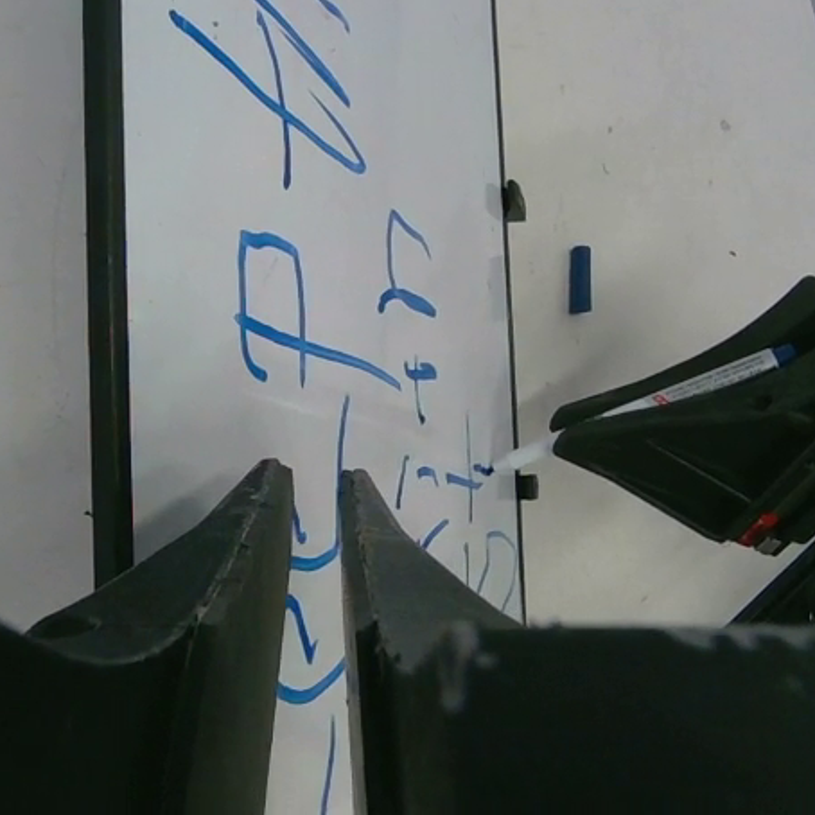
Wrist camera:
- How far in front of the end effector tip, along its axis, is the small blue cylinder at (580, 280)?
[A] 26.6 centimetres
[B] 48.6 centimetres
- A
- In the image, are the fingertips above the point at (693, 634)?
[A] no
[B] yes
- B
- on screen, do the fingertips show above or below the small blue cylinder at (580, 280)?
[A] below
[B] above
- A
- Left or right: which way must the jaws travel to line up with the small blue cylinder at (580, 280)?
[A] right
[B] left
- A
